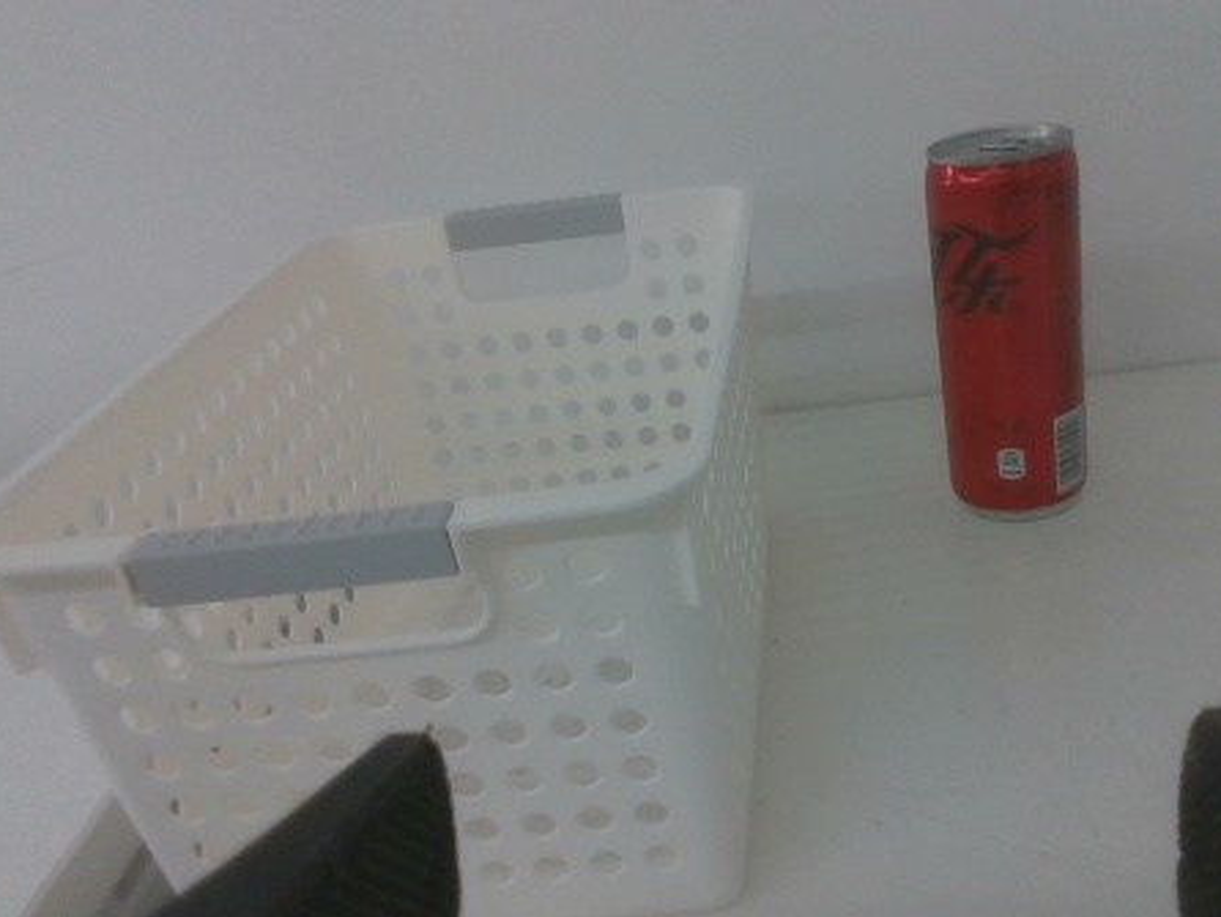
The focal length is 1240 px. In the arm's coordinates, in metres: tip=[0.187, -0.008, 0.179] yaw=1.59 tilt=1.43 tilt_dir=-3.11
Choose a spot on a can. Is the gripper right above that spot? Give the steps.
Can: at (1006, 321)
Where the gripper would land: below the image
Offset right in the image ≈ 0.075 m
Offset up in the image ≈ 0.339 m
Image right, in the arm's axes = (cos(yaw), sin(yaw)) = (cos(1.59), sin(1.59)) = (-0.019, 1.000)
Image up, in the arm's axes = (-sin(yaw), cos(yaw)) = (-1.000, -0.019)
Move = offset right × image right + offset up × image up = 0.075 × (-0.019, 1.000) + 0.339 × (-1.000, -0.019) = (-0.340, 0.069) m
Goal = tip + move = (0.187, -0.008) + (-0.340, 0.069) = (-0.153, 0.061) m
Length of the move = √((-0.340)² + 0.069²) = 0.347 m
Lined up (within 0.02 m)? 0.347 ≥ 0.02, so no
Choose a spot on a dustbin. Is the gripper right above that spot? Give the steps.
Dustbin: at (379, 644)
Where the gripper would land: below the image
Offset right in the image ≈ -0.096 m
Offset up in the image ≈ 0.132 m
Image right, in the arm's axes = (cos(yaw), sin(yaw)) = (cos(1.59), sin(1.59)) = (-0.019, 1.000)
Image up, in the arm's axes = (-sin(yaw), cos(yaw)) = (-1.000, -0.019)
Move = offset right × image right + offset up × image up = -0.096 × (-0.019, 1.000) + 0.132 × (-1.000, -0.019) = (-0.130, -0.099) m
Goal = tip + move = (0.187, -0.008) + (-0.130, -0.099) = (0.057, -0.107) m
Length of the move = √((-0.130)² + (-0.099)²) = 0.163 m
Lined up (within 0.02 m)? 0.163 ≥ 0.02, so no
